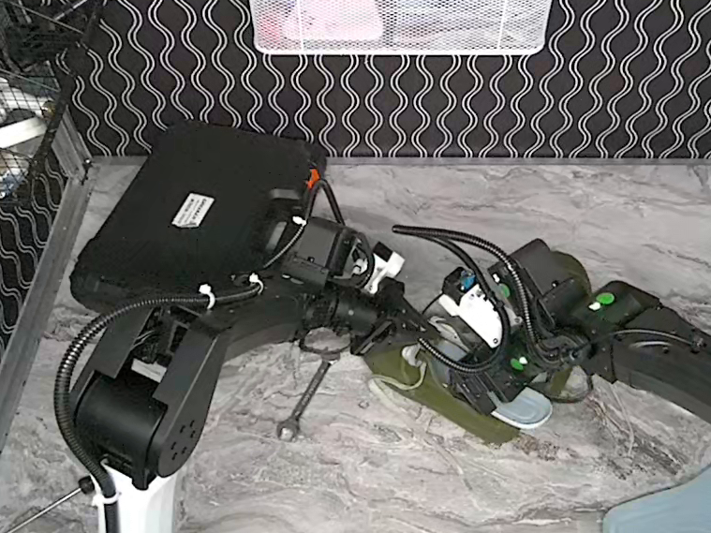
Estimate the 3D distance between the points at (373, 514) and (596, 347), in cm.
40.0
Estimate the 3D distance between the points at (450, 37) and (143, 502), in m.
0.660
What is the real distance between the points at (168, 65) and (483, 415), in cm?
74.8
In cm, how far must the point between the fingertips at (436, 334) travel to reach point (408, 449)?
15.2
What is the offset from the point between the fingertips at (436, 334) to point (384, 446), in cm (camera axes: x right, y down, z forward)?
-6.8, 14.5, -0.5
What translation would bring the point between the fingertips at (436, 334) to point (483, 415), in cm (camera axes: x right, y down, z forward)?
4.0, 6.8, -14.8
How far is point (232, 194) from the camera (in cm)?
108.7
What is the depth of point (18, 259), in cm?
108.5
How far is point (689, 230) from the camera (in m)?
1.152
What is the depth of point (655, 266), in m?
1.099
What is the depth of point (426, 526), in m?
0.850
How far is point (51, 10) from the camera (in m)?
0.941
